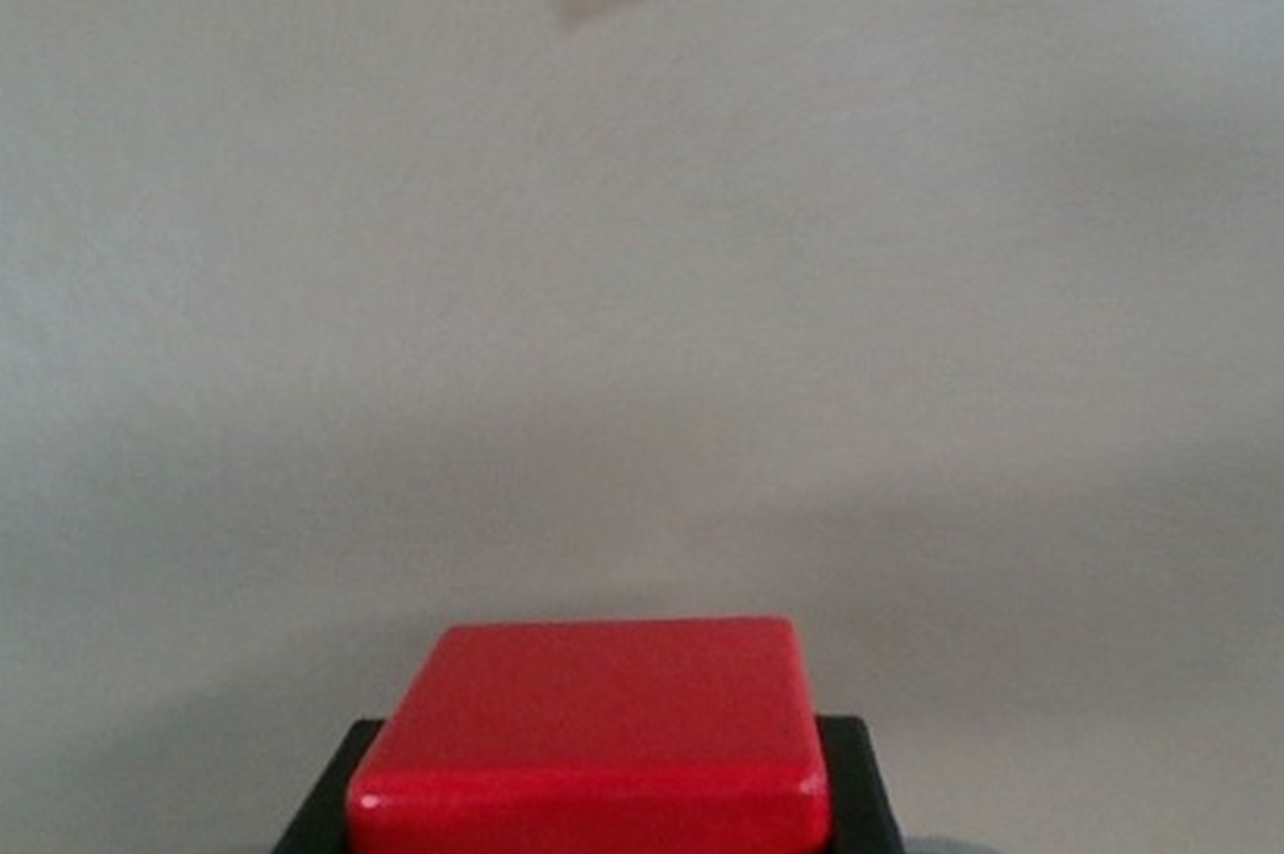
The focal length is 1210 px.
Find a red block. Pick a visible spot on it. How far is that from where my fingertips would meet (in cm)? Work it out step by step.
Where the fingertips would meet: pixel (611, 779), depth ≈ 16.4 cm
Red block: pixel (590, 805), depth ≈ 12.3 cm
Ahead = object depth - fingertip depth = 12.3 - 16.4 = -4.1 cm
Right of the fingertips ≈ 0.1 cm
Down from the fingertips ≈ -1.3 cm
Distance = √(ahead² + right² + down²) = √((-4.1)² + 0.1² + (-1.3)²) = 4.3 cm
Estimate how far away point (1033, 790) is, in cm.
23.7
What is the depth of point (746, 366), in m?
0.230
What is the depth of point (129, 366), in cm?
22.9
